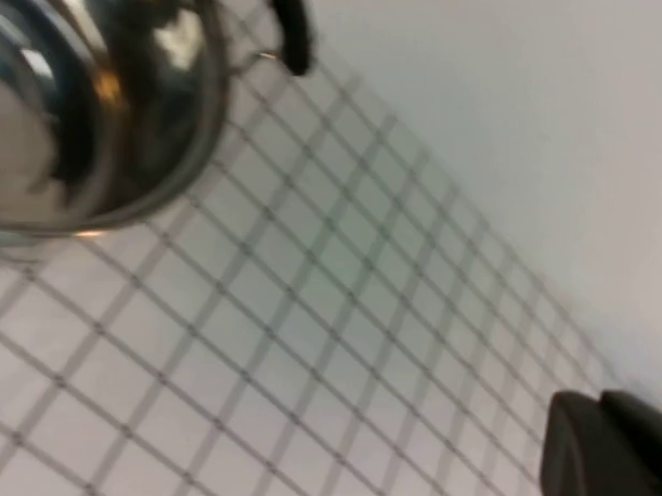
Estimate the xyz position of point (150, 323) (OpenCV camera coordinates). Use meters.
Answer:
(-0.122, 0.051, 0.443)

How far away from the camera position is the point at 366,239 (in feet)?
1.93

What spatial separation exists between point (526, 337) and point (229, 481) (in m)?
0.38

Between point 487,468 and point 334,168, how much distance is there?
12.50 inches

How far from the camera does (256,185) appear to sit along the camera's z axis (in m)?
0.53

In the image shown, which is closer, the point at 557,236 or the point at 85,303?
the point at 85,303

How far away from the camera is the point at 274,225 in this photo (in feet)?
1.73

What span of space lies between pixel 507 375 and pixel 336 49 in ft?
1.19

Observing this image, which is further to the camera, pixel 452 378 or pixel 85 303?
pixel 452 378

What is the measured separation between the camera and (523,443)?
661mm

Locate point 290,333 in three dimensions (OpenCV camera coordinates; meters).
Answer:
(-0.031, 0.067, 0.512)

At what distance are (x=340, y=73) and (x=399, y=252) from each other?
6.94 inches

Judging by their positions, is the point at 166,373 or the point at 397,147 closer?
the point at 166,373

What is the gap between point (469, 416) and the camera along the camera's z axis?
0.62 metres

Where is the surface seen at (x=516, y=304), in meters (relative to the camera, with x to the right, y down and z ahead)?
(0.197, 0.061, 0.699)

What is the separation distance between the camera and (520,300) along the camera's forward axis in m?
0.70

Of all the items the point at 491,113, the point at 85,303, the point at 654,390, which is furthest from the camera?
the point at 654,390

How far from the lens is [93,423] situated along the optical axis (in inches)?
15.96

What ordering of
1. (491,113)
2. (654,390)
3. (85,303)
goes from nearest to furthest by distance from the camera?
(85,303)
(491,113)
(654,390)

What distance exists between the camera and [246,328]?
48.8 cm

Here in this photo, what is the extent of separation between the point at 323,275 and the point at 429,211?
15.7 cm

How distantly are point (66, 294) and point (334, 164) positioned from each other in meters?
0.26

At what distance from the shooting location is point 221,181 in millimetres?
507
